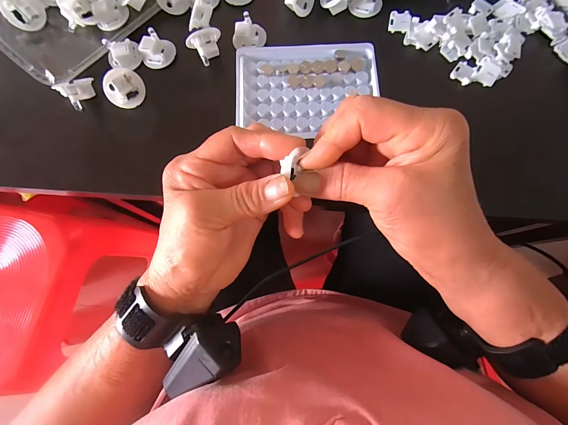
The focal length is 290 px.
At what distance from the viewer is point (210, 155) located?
0.627ft

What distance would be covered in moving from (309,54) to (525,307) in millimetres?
262

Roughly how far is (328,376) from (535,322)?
134mm

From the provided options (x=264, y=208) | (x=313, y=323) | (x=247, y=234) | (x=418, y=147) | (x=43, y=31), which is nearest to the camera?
(x=418, y=147)

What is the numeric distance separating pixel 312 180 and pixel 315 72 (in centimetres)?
14.1

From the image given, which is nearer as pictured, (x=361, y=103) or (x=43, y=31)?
(x=361, y=103)

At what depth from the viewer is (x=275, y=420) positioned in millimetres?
164

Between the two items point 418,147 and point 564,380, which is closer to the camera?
point 418,147

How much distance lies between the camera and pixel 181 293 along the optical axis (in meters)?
0.197

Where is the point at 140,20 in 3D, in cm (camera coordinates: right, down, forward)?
(-14.3, -19.2, 28.7)

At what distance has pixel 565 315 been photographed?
182 mm

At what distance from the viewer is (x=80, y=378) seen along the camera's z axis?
211mm

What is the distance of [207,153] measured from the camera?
7.51 inches

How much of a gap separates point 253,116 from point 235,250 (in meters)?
0.127

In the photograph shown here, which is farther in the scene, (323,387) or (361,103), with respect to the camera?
(323,387)

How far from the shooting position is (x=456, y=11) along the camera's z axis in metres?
0.275

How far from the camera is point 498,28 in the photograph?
277 millimetres

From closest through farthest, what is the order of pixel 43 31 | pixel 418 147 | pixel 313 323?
pixel 418 147 → pixel 313 323 → pixel 43 31

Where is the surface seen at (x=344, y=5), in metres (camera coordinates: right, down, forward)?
(0.060, -0.204, 0.283)

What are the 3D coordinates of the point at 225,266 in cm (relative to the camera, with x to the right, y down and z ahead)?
(-4.2, 3.9, 20.6)

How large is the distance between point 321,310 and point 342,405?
145 mm

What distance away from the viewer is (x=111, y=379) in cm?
20.7

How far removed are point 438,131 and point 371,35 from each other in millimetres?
210
